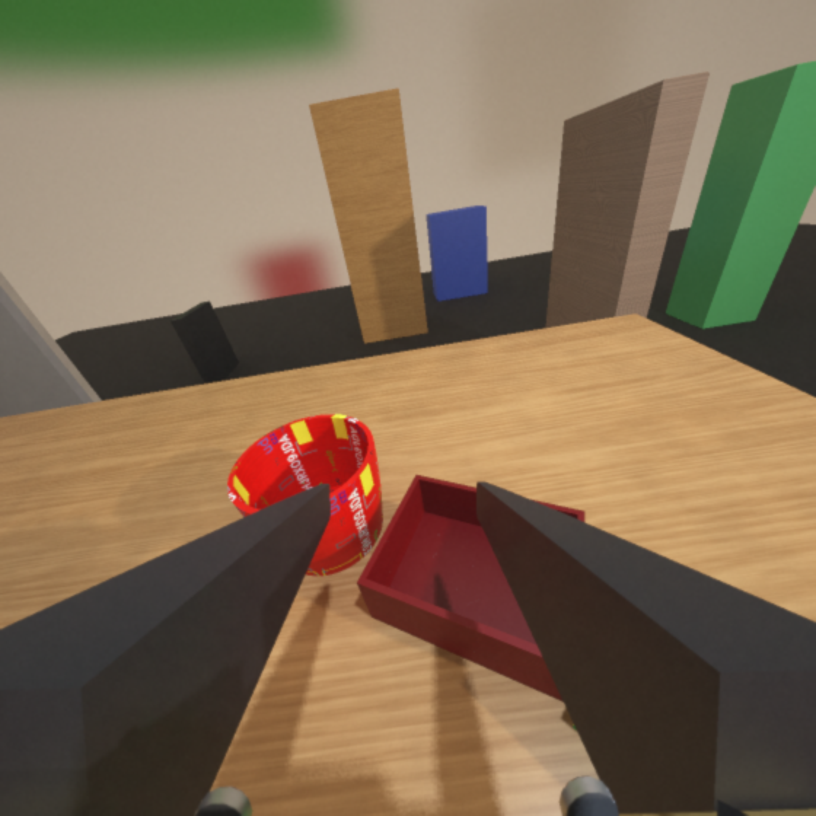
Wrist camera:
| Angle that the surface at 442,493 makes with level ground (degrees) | 90 |
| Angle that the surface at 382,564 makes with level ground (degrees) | 89 |
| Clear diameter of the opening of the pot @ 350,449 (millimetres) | 104 |
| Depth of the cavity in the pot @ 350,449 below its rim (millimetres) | 81 |
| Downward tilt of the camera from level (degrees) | 33 |
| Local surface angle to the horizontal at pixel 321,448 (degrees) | 84 |
